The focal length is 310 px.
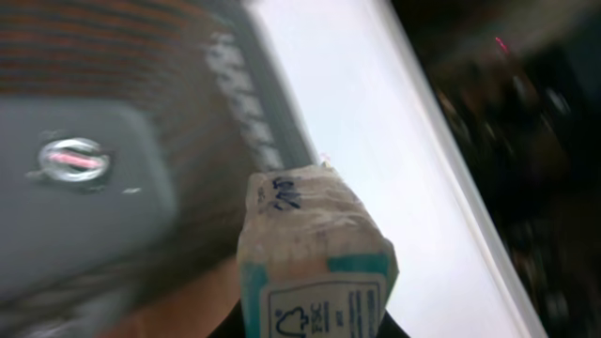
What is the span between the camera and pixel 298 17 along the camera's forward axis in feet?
1.85

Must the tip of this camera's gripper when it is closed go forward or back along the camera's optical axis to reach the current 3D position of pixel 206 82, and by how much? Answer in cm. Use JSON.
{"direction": "forward", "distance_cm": 30.4}

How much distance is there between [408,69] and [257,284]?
0.50 metres

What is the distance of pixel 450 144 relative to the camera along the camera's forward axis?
0.49m

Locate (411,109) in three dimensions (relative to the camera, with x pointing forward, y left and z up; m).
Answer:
(0.494, -0.177, 0.098)

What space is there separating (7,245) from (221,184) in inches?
9.12

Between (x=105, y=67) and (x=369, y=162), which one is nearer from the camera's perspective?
(x=105, y=67)

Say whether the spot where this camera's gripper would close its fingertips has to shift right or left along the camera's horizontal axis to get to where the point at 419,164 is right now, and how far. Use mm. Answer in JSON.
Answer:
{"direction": "right", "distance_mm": 193}

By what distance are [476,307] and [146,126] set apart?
0.61 m

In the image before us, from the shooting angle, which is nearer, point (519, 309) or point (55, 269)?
point (55, 269)

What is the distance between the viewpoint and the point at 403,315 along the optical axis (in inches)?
22.67

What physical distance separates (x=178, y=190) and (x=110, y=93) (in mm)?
169

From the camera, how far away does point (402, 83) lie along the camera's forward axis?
19.48 inches

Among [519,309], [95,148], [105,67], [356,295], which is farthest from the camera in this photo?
[519,309]

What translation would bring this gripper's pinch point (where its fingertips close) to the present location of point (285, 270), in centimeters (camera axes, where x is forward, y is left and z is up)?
(-3.4, 0.2, 1.3)

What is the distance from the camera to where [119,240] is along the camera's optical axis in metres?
0.40

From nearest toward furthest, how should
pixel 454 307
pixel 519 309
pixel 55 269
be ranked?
pixel 55 269
pixel 519 309
pixel 454 307

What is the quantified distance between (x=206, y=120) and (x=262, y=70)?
109mm

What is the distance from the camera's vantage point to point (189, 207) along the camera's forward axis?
45.3 cm

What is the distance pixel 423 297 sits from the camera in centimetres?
54.5

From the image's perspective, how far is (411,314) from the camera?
0.56 metres

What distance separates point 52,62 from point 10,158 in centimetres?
12.1

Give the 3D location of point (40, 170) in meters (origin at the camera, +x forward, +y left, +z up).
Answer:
(0.364, 0.316, -0.001)

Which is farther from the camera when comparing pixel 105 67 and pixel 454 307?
pixel 454 307

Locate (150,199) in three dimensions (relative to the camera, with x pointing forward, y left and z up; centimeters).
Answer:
(44.7, 22.4, -4.4)

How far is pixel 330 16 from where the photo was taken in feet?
1.75

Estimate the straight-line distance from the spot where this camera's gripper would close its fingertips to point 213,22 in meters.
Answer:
0.37
